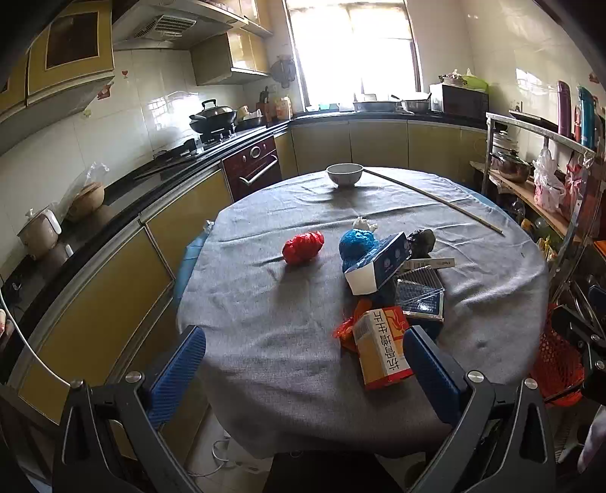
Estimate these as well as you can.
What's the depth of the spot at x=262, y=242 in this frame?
Roughly 20.4 inches.
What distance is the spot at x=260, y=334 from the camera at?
Looks like 12.7 inches.
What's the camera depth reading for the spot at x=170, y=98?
Approximately 40.5 inches.
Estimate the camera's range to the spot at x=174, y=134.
45.4 inches or so.
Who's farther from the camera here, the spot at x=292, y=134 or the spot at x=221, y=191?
Farther: the spot at x=292, y=134
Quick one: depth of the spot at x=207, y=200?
Close to 29.4 inches.
